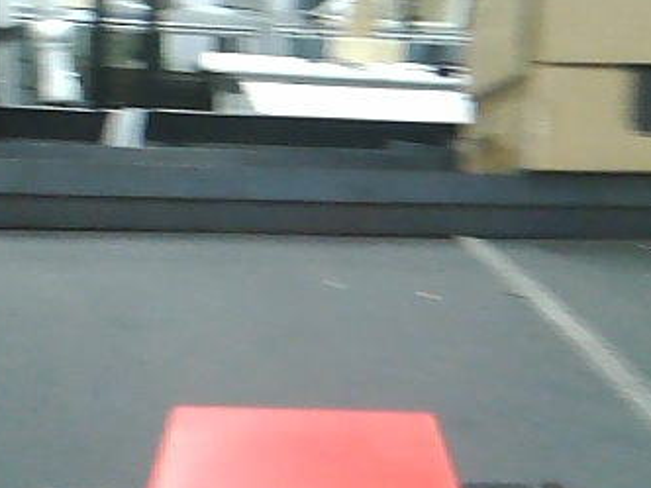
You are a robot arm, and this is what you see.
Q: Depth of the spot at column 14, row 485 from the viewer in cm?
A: 58.3
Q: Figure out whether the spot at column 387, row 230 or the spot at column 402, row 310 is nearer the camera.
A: spot at column 402, row 310
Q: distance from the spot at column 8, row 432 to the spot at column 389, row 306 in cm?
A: 40.9
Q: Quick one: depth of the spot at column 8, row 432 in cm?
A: 64.7
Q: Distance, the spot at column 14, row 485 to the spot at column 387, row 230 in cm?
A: 67.5
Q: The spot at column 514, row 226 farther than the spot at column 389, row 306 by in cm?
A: 26.9
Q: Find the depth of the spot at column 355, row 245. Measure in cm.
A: 112.7
